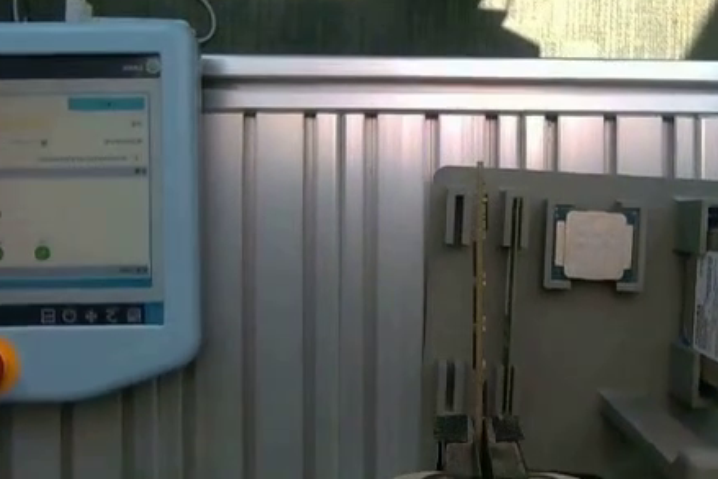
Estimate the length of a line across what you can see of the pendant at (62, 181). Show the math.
Physical span: about 22.7 cm
Opposite edges: (62, 22), (62, 401)
Span in pixels = 401 - 22 = 379 px
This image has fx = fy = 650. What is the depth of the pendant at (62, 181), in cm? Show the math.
Depth = focal length * physical span / span in pixels = 650 * 22.7 / 379 = 38.9 cm
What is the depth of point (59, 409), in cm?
41.8
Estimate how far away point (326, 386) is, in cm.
42.3
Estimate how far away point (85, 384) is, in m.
0.381
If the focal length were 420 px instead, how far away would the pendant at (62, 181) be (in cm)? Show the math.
Depth = focal length * physical span / span in pixels = 420 * 22.7 / 379 = 25.2 cm
